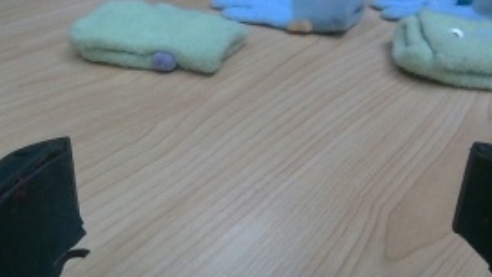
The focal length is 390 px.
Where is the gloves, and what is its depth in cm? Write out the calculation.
Location: (158, 35)
Edge pixels: (74, 26), (238, 48)
Size in the image = √((238 - 74)² + (48 - 26)²) = 165 px
Real size ≈ 11.3 cm
Distance = focal length × real size / size in the image = 390 × 11.3 / 165 = 26.7 cm
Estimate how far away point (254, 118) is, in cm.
21.9
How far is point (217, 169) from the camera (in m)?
0.187
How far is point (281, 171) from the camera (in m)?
0.186
